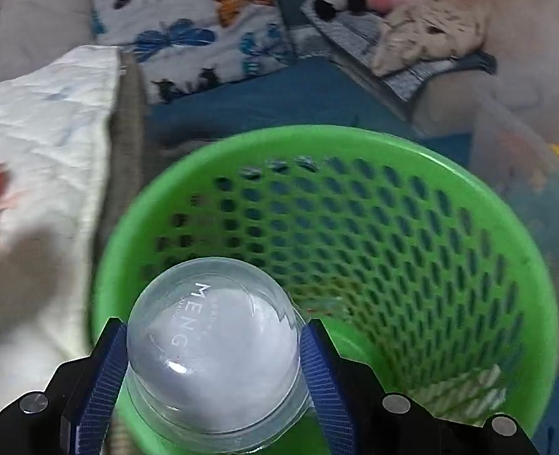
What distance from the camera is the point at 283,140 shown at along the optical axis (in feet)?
0.947

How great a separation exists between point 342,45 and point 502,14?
0.493m

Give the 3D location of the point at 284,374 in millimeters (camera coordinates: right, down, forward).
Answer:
(3, 50, 125)

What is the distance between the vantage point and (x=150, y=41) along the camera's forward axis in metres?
0.994

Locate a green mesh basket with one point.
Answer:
(432, 226)

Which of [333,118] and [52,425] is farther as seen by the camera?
[333,118]

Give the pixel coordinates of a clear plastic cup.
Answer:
(214, 358)

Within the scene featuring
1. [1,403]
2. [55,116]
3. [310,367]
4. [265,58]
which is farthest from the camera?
[265,58]

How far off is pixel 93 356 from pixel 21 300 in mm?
142

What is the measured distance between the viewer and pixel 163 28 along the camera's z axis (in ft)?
3.234

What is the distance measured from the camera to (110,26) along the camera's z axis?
958 mm

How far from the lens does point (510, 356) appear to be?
7.92 inches

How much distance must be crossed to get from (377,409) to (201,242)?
0.226 meters

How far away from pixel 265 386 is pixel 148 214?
0.470 feet

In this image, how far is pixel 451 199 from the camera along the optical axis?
0.276 metres

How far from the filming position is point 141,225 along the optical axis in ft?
0.726

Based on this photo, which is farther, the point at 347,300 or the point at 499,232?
the point at 347,300

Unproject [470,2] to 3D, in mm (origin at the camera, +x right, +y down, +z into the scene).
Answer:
(514, -558, 784)

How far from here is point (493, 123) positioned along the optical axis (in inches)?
19.37
